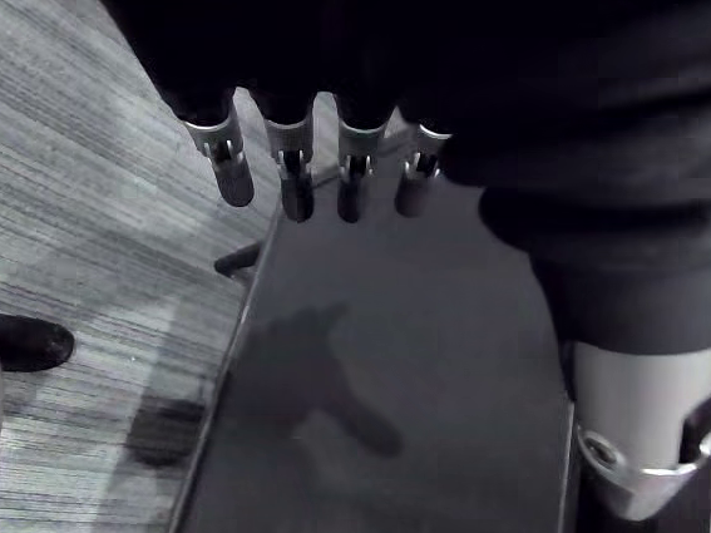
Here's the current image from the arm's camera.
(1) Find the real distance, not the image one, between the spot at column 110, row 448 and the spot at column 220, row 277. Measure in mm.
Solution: 282 mm
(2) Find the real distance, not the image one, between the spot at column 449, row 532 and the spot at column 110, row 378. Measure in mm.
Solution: 536 mm
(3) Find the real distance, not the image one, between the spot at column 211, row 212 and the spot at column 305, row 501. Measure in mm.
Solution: 512 mm
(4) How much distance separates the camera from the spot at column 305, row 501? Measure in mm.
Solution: 243 mm
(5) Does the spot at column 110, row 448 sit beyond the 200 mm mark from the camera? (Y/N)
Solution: Y
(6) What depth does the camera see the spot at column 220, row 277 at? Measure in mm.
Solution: 645 mm
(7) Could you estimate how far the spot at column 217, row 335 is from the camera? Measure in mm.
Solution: 636 mm
